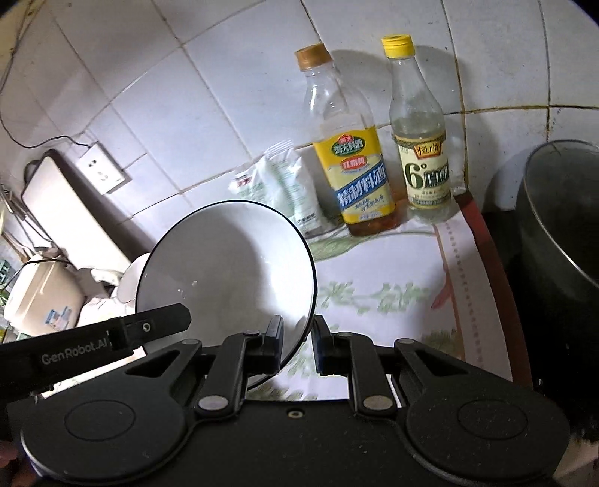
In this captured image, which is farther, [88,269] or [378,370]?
[88,269]

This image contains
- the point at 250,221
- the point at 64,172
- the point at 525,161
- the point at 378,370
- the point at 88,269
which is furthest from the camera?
the point at 88,269

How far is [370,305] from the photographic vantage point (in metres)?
0.326

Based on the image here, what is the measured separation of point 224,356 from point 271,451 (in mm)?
41

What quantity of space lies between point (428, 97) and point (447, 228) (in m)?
0.176

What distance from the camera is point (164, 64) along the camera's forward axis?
26.7 cm

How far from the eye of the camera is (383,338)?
29.4cm

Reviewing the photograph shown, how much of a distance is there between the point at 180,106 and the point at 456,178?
41.5 cm

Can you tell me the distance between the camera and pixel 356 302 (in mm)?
337

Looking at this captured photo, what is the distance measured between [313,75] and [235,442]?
308mm

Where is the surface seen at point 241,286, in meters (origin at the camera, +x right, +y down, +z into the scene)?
(-0.037, 0.018, 0.187)

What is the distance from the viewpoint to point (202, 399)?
58 millimetres

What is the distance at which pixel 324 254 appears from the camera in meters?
0.403

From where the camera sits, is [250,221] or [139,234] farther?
[139,234]

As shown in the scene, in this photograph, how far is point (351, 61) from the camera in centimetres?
25.7

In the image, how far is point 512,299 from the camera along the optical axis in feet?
0.801

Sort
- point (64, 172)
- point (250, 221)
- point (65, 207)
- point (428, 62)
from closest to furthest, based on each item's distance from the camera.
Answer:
point (250, 221)
point (428, 62)
point (64, 172)
point (65, 207)

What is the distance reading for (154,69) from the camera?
0.890ft

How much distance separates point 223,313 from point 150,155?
34.4 cm

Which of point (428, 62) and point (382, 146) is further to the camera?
point (382, 146)

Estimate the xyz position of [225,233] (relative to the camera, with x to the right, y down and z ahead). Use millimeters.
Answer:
(-46, -17, 179)

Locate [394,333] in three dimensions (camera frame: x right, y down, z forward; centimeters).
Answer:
(11.2, 8.3, 29.2)

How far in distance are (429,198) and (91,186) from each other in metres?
0.598
